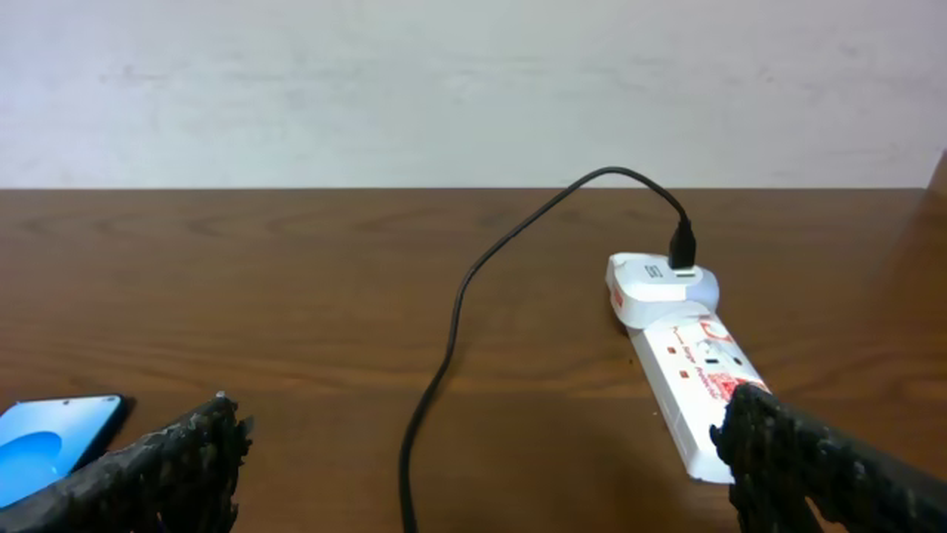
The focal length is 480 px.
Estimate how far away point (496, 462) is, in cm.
27.4
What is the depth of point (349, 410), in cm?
30.7
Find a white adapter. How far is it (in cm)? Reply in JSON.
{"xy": [696, 363], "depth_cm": 30.6}
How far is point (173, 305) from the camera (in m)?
0.41
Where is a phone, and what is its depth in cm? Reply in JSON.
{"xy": [56, 431], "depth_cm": 28.3}
